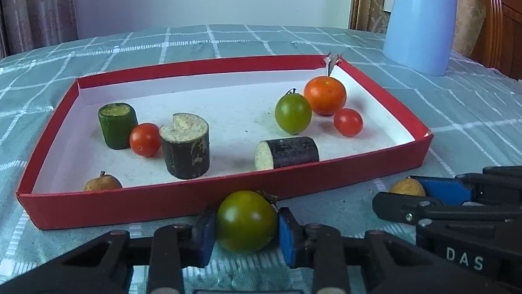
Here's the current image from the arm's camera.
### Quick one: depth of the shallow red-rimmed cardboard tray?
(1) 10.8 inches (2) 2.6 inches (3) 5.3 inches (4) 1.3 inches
(3) 5.3 inches

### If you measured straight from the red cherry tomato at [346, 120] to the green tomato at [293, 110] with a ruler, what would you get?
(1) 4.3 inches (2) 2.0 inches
(2) 2.0 inches

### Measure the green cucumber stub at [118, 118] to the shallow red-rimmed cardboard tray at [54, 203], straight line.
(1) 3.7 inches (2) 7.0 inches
(1) 3.7 inches

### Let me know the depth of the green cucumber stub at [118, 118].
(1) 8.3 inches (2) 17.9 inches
(1) 8.3 inches

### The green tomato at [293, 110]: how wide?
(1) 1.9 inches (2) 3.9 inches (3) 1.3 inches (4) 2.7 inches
(3) 1.3 inches

